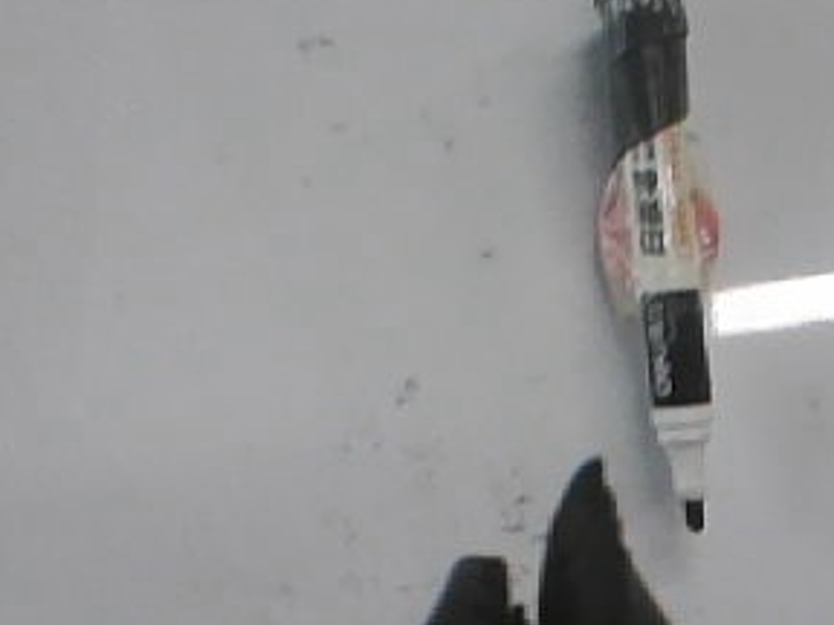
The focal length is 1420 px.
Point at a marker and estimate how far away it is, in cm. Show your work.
Pixel: (653, 215)
Endpoints: (604, 243), (714, 240)
Span in pixels = sqrt((714 - 604)^2 + (243 - 240)^2) = 110 px
Actual span: about 2.7 cm
Depth = focal length * actual span / span in pixels = 1420 * 2.7 / 110 = 34.9 cm
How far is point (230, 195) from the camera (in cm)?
37.0
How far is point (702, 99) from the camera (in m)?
0.363
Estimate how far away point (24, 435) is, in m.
0.371
